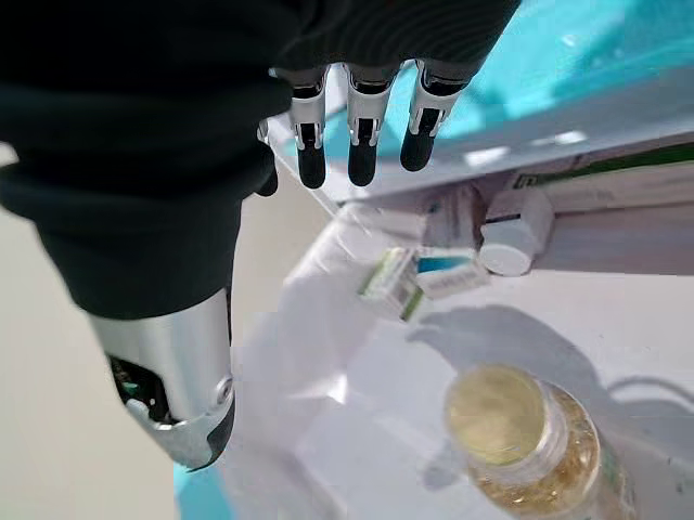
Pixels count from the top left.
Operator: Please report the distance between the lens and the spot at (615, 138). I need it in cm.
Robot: 13.9
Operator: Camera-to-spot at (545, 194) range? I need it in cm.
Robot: 27.7
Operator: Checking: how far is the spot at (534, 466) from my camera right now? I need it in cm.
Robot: 12.4
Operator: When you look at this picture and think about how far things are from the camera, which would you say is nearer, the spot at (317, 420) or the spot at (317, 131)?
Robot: spot at (317, 131)
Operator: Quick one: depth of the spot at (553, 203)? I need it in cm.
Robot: 28.1
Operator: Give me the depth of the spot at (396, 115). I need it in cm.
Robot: 20.6
